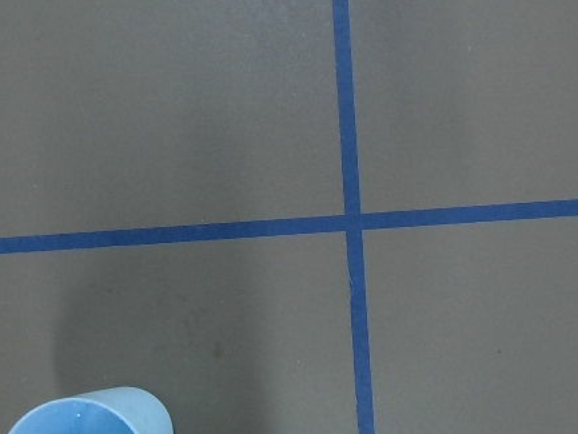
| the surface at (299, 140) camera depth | 38.0cm |
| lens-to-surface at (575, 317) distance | 36.3cm |
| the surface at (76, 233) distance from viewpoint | 38.4cm |
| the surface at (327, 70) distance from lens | 38.1cm |
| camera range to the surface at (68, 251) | 38.4cm |
